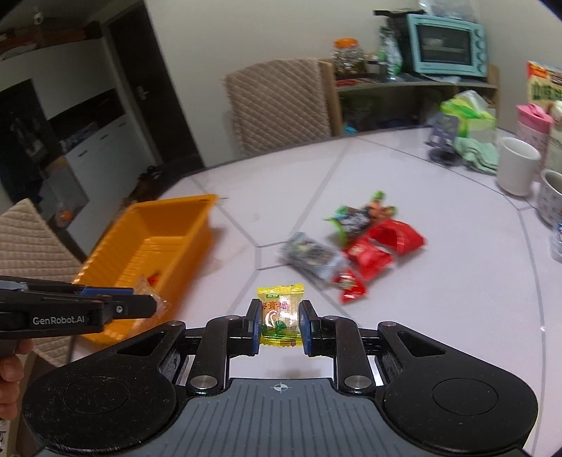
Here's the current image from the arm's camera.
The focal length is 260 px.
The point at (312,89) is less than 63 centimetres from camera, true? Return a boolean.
False

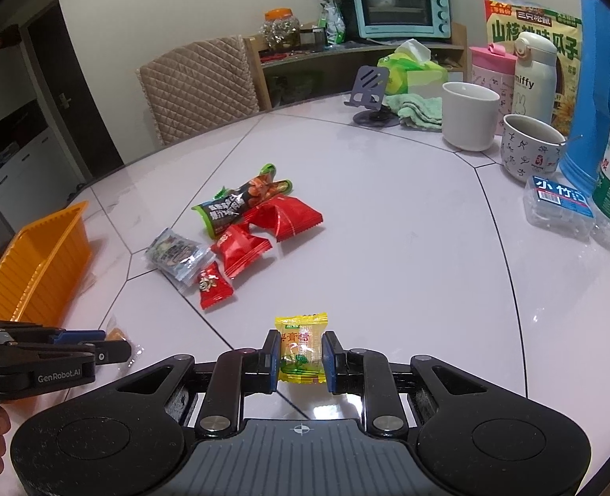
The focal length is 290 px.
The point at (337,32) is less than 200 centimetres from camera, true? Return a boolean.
True

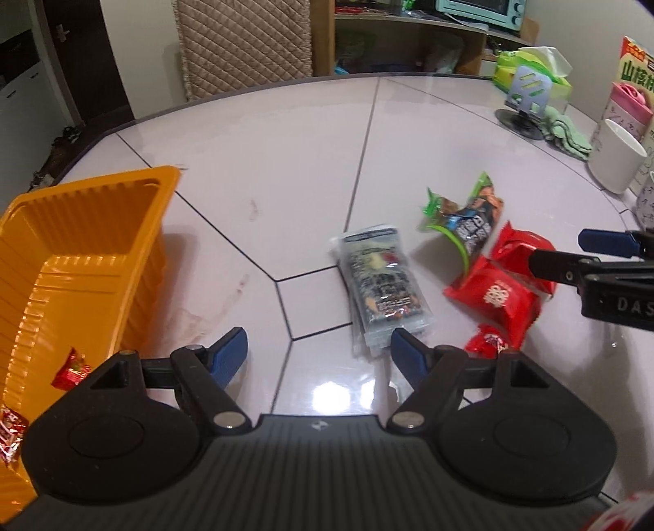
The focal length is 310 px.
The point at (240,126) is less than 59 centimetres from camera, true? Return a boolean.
True

